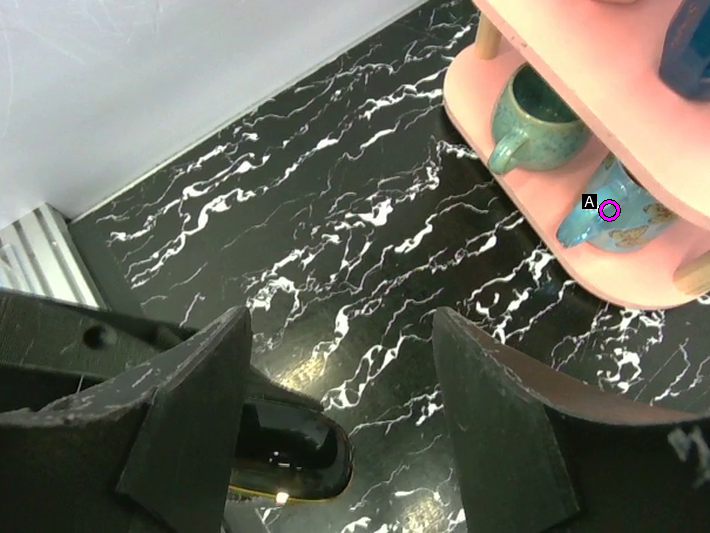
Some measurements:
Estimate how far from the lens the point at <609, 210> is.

16.1 in

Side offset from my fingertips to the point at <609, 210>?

right 9.5 in

